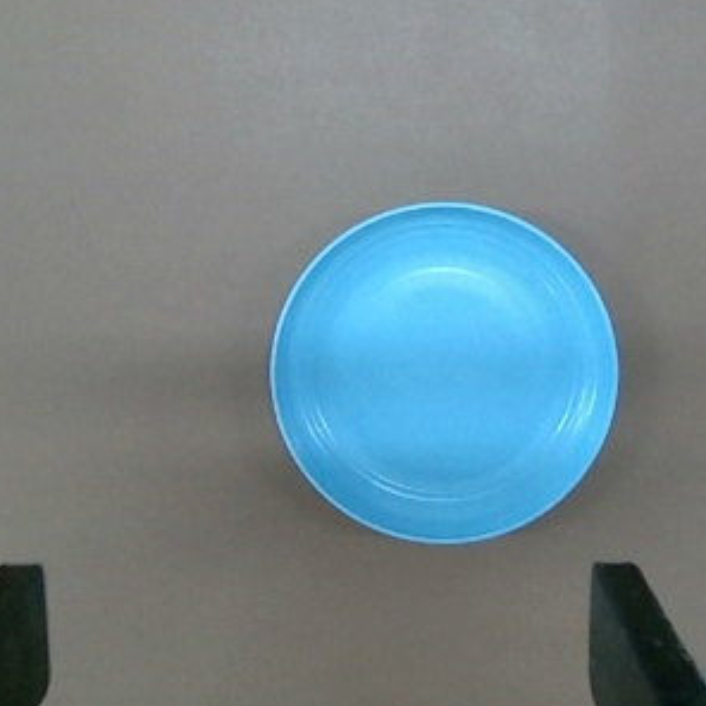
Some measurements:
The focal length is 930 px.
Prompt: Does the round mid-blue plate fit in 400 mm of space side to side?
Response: Yes.

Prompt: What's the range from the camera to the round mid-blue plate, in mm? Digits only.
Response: 540

